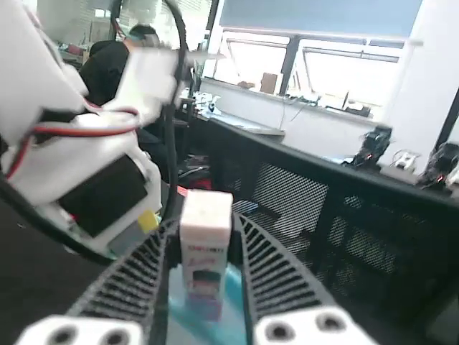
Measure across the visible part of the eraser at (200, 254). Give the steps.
True span ≈ 1.8 cm
Edges: (181, 252), (226, 257)
Span in pixels = √((226 − 181)² + (257 − 252)²) = 45 px
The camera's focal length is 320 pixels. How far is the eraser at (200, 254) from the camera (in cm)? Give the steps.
Depth = focal length × true span / span in pixels = 320 × 1.8 / 45 = 12.8 cm
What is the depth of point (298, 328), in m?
0.074
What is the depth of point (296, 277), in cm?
9.3
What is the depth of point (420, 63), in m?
2.061
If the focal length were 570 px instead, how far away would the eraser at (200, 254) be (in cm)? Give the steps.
Depth = focal length × true span / span in pixels = 570 × 1.8 / 45 = 22.8 cm
